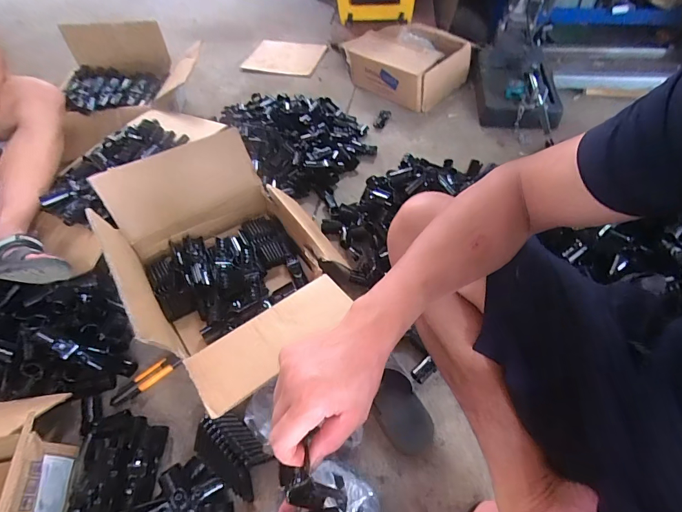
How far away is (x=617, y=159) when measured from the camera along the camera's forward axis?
0.31m

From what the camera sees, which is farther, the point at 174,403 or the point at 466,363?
the point at 174,403

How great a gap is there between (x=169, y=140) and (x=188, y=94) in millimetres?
592

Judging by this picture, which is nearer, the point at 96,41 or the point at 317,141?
the point at 317,141

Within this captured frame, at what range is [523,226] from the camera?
0.41 metres

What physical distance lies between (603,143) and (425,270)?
0.19m

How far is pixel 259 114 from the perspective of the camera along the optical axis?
49.31 inches

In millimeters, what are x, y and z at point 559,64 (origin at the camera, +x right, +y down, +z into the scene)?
(957, -835, 1602)

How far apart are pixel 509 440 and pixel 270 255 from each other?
2.007 feet

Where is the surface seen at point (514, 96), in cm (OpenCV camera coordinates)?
(58.3, -53.5, 123.9)

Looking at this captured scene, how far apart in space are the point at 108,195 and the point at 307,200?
1.546 feet

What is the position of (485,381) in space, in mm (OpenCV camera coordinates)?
(178, 153, 457)

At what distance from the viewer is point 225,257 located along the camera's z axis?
0.87 meters

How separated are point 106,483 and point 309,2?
2.74 metres

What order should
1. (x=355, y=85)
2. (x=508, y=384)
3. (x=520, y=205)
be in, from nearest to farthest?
(x=520, y=205) < (x=508, y=384) < (x=355, y=85)

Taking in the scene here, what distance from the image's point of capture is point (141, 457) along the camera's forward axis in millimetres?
690

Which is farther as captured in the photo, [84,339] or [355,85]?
[355,85]

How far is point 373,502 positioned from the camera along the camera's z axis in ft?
1.96

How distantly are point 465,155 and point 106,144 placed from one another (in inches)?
40.26

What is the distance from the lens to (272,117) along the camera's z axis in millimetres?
1226

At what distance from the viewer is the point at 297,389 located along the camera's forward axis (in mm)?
323

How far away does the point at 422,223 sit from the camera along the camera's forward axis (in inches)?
19.99

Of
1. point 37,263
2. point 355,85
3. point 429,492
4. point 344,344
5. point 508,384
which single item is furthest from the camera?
point 355,85
